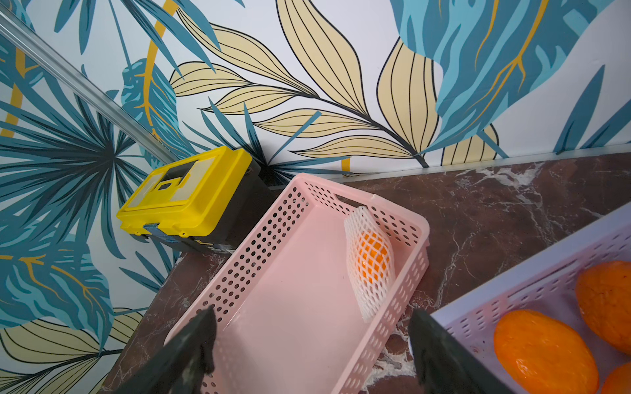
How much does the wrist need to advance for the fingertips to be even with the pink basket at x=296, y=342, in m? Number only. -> 0.137
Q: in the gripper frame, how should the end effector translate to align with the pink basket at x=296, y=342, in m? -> 0.021 left, then 0.238 down
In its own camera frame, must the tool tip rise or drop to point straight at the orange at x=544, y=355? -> down
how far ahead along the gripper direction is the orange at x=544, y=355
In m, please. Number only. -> 0.043
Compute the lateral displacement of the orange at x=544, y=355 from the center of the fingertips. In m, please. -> 0.186 right
